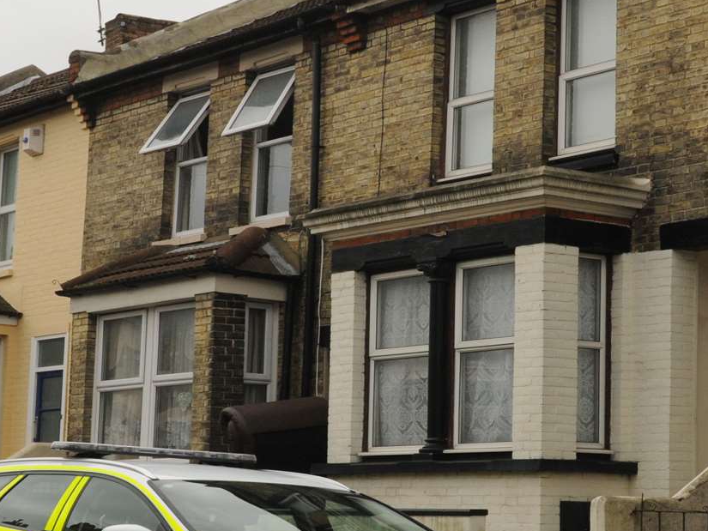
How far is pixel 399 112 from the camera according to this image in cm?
1766

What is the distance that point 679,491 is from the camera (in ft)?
43.7

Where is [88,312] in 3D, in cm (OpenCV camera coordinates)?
(-328, 58, 2079)

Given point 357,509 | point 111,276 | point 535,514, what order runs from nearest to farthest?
point 357,509 < point 535,514 < point 111,276

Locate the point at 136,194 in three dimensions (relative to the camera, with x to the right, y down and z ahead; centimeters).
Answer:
(-277, -90, 2142)

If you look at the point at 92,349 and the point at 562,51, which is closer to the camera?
the point at 562,51

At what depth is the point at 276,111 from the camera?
63.0ft

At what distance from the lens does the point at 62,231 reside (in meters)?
22.8

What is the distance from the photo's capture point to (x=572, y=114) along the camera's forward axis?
52.9 ft

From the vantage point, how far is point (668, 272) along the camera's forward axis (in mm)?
14647

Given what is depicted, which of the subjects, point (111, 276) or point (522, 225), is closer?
point (522, 225)

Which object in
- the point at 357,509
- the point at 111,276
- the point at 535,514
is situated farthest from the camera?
the point at 111,276

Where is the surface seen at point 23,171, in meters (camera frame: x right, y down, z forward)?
(-4.65, -1.33, 23.76)

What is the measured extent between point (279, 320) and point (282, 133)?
7.59 ft

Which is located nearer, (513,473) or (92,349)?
(513,473)

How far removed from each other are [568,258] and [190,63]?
7.62m

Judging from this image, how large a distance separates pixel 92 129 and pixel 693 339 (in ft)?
33.6

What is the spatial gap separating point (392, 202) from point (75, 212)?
25.2ft

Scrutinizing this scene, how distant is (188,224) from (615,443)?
25.4ft

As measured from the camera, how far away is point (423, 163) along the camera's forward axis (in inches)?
677

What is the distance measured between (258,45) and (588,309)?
21.2 feet

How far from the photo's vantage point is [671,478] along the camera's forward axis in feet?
47.7

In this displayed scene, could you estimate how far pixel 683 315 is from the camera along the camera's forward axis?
14.8m
